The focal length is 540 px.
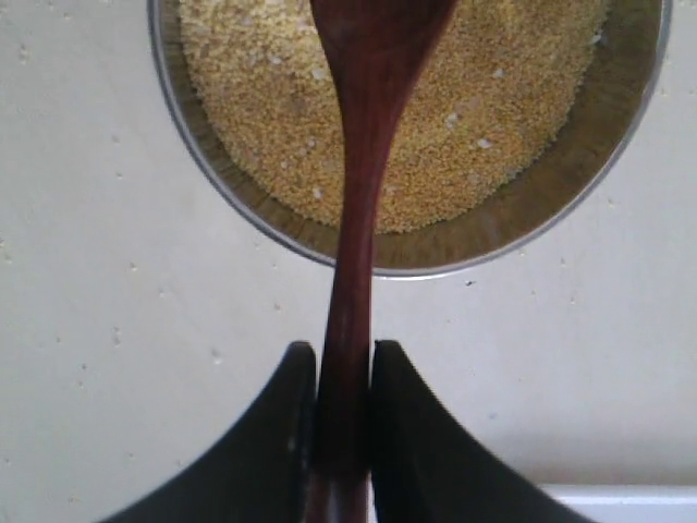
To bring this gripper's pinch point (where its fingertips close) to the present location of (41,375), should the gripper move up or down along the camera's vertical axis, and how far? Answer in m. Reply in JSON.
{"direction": "down", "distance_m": 0.024}

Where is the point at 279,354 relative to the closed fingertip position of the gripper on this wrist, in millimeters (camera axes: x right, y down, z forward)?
(-29, 19, 116)

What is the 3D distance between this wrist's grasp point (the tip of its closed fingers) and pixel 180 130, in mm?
74

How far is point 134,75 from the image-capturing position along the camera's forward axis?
18.9 cm

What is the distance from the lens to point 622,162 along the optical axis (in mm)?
231

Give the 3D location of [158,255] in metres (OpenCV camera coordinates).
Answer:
(-0.074, 0.007, 0.212)

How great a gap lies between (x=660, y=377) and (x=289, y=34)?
250 mm

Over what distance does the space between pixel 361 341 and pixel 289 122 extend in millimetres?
80

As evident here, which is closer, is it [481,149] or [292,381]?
[292,381]

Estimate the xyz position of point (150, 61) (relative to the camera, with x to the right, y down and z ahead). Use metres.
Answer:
(-0.068, -0.061, 0.188)

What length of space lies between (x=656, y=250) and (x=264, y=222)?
0.193 metres

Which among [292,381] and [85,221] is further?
[85,221]

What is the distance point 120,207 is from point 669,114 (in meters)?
0.225

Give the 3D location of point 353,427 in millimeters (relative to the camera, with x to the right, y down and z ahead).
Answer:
(1, 35, 99)

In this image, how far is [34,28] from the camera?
179 millimetres

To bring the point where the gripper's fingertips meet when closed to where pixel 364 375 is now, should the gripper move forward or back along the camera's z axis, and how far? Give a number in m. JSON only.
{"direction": "back", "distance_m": 0.018}

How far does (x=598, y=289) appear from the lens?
25.1cm

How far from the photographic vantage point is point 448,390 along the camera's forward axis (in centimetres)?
25.7

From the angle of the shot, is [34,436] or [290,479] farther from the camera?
[34,436]

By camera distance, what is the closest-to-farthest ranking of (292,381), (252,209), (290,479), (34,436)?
(290,479)
(292,381)
(252,209)
(34,436)

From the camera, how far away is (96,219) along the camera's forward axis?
20.3 centimetres

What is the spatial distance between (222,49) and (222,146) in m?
0.026

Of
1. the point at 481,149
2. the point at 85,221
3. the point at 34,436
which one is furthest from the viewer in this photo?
the point at 34,436

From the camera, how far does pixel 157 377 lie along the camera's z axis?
0.755 feet

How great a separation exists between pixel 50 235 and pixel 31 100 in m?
0.049

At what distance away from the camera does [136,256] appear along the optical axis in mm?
211

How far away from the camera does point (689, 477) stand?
30.1cm
